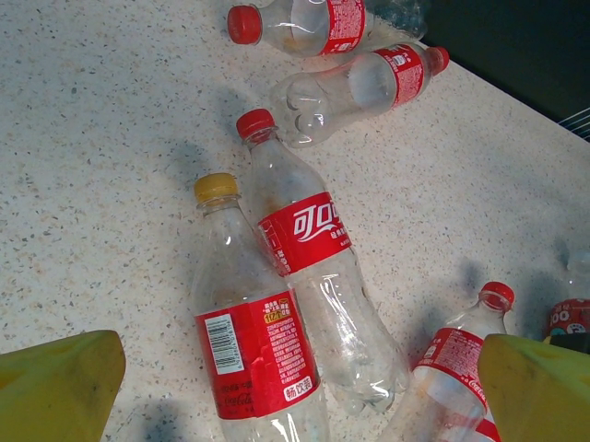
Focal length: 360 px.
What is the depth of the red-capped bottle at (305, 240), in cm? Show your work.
Real size: about 24.4 cm
Opposite edges: (247, 114), (384, 411)
Size in pixels = sqrt((384 - 247)^2 + (411 - 114)^2) = 327 px
Depth = focal length * real size / size in pixels = 360 * 24.4 / 327 = 26.9 cm
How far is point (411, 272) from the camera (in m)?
0.366
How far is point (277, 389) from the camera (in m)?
0.207
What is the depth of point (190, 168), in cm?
29.0
